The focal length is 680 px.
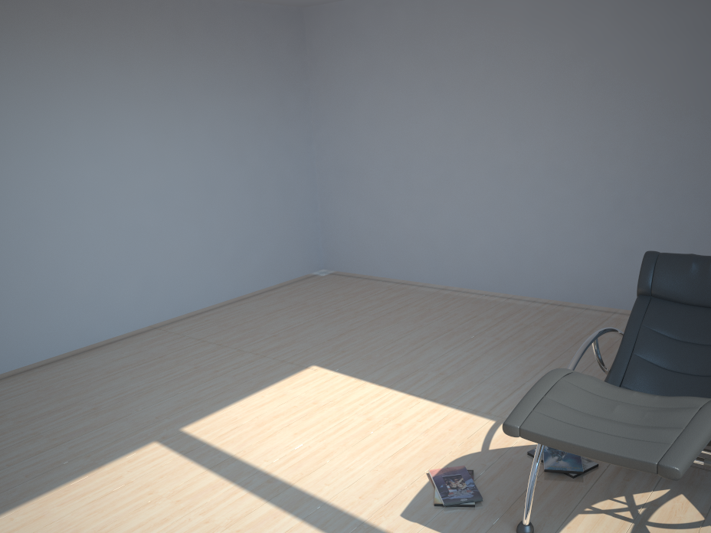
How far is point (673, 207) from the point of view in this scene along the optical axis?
17.6ft

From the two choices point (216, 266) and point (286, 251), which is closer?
point (216, 266)

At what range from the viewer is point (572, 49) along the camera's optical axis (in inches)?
220

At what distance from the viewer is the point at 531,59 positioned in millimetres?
5834

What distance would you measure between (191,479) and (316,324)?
2.58 meters

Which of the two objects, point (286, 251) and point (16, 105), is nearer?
point (16, 105)

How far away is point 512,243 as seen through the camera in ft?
20.8

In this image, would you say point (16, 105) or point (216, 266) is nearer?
point (16, 105)

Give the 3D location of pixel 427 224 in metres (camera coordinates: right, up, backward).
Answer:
(0.73, 0.42, -6.89)

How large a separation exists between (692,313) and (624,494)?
107cm

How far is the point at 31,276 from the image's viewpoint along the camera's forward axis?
5308 mm

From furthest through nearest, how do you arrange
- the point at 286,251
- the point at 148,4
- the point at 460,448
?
the point at 286,251 > the point at 148,4 > the point at 460,448

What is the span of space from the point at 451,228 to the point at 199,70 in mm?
2833

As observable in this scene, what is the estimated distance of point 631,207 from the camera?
557 cm

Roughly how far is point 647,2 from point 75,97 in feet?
14.9

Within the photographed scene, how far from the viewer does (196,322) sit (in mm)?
6345

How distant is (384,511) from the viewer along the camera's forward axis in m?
3.20

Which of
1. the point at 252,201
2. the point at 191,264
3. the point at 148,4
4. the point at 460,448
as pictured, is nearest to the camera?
the point at 460,448

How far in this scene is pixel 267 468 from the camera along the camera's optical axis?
12.0 ft

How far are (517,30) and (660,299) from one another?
308 cm

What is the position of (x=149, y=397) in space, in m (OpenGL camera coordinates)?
(-1.41, -0.90, -4.68)

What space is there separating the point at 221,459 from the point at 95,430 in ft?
3.20

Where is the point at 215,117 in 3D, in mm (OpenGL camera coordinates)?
(-1340, 1428, -6524)
